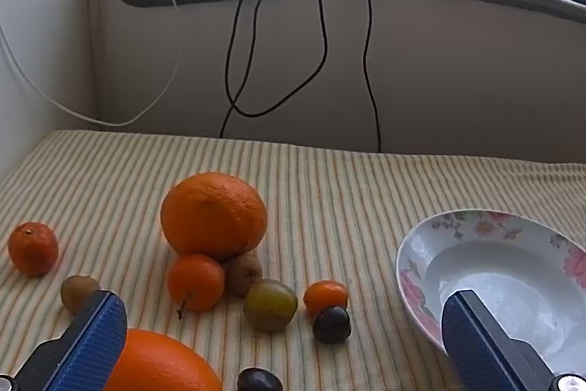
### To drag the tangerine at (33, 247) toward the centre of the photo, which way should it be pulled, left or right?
right

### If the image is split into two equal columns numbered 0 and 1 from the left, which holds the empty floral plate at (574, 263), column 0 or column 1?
column 1

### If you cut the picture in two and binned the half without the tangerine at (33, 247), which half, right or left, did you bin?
right

